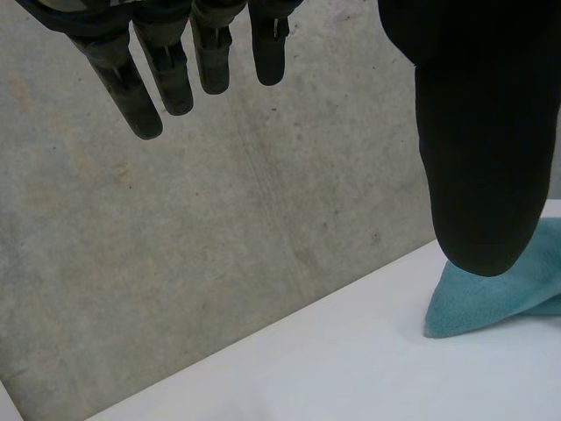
Depth of the towel at (491, 303) from the viewer in millimetres? Tell me briefly. Somewhere near 470 millimeters.
Does the camera see point (32, 44) from a shorter distance than point (410, 68)? yes
which of point (471, 337) and point (403, 167) does the camera see from farther away
Answer in a sentence. Point (403, 167) is further.
Report the depth value at point (282, 121). Measure in millimetres. Answer in a sentence. I'd estimate 732 millimeters.
What distance is point (210, 301) from the camera at in millimetres? Tell me briefly. Roughly 709 millimeters.
